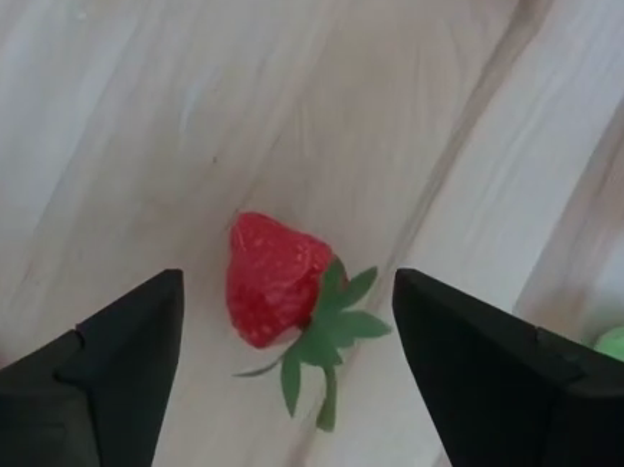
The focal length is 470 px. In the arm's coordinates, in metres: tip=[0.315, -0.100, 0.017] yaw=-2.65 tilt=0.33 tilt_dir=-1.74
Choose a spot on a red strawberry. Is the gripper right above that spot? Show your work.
Red strawberry: at (279, 292)
Spot straight below the gripper: (294, 293)
Error right in the picture ≈ -0.004 m
Error up in the picture ≈ 0.001 m
Picture right, in the arm's axes = (cos(yaw), sin(yaw)) = (cos(-2.65), sin(-2.65)) = (-0.882, -0.472)
Picture up, in the arm's axes = (-sin(yaw), cos(yaw)) = (0.472, -0.882)
Move = error right × picture right + error up × picture up = -0.004 × (-0.882, -0.472) + 0.001 × (0.472, -0.882) = (0.004, 0.001) m
Goal = tip + move = (0.315, -0.100) + (0.004, 0.001) = (0.319, -0.099) m
Distance to move = √(0.004² + 0.001²) = 0.004 m
Lined up (within 0.02 m)? 0.004 < 0.02, so yes
